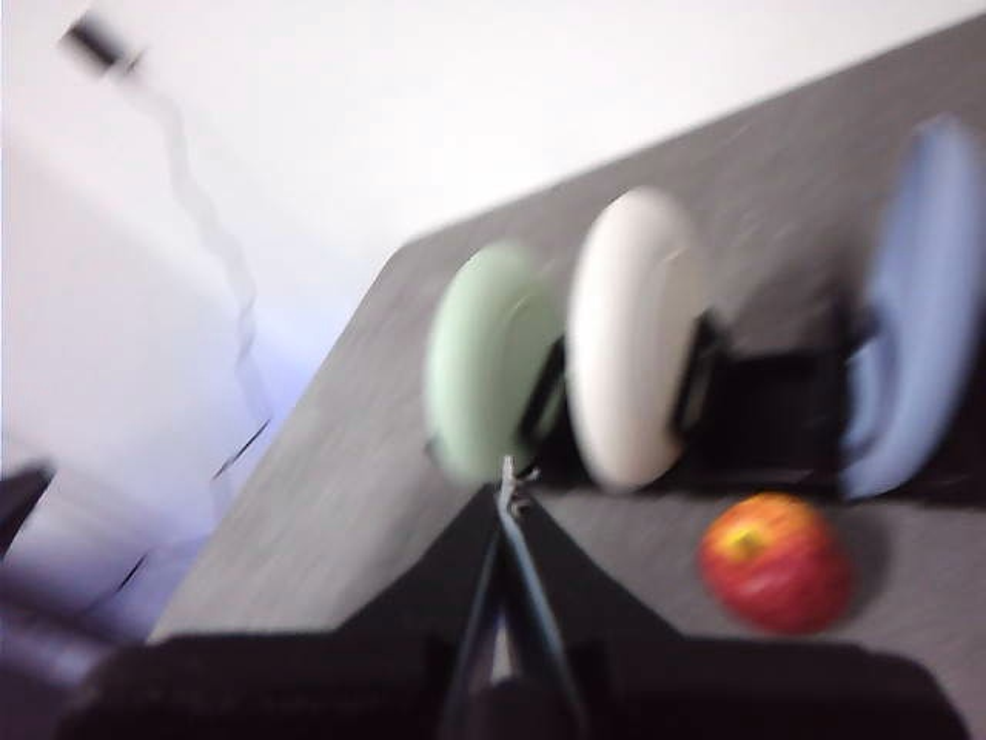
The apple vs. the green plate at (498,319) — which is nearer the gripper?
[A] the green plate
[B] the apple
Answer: [B]
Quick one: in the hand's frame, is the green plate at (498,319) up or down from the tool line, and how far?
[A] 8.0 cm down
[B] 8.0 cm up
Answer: [A]
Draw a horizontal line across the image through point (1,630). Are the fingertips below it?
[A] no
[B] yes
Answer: [A]
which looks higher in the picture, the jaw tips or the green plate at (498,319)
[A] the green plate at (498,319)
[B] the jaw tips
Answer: [A]
